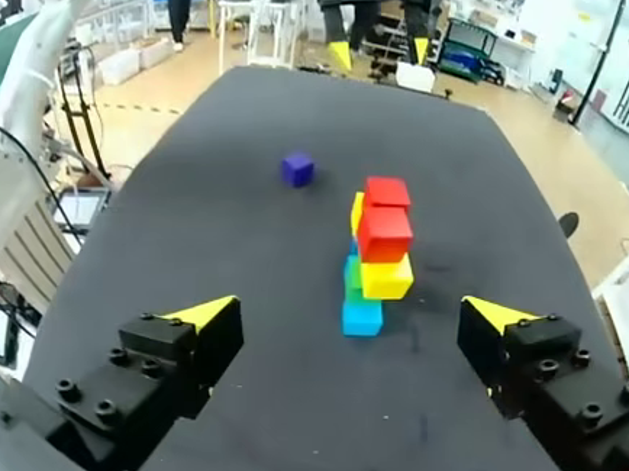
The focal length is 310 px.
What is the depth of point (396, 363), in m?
0.244
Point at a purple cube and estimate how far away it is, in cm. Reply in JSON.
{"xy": [296, 164], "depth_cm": 38.2}
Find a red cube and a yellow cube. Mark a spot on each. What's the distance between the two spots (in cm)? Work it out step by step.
Red cube: pixel (386, 236), depth ≈ 20.0 cm
Yellow cube: pixel (386, 283), depth ≈ 21.4 cm
Difference across the image ≈ 3.6 cm
Depth difference = 21.4 - 20.0 = 1.4 cm
Total distance = √(difference across the image² + depth difference²) = √(3.6² + 1.4²) = 3.9 cm
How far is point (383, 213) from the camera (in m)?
0.214
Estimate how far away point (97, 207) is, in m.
0.701
